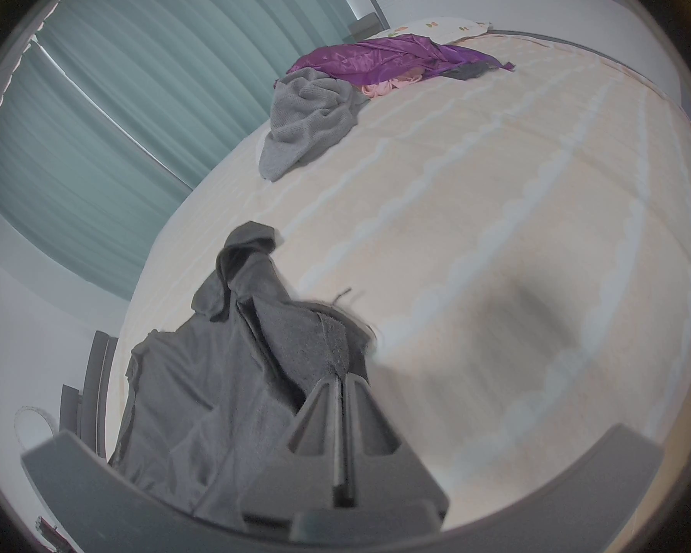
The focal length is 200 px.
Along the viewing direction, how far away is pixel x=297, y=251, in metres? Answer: 0.183 metres from the camera.
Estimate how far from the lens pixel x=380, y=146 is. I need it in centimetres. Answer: It's 20.4 centimetres away.
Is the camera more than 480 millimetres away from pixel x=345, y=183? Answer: no
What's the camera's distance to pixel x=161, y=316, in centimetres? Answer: 29.8 centimetres or so.
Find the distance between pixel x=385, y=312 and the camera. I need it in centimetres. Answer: It's about 12.0 centimetres away.
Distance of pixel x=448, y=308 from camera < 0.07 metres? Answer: no
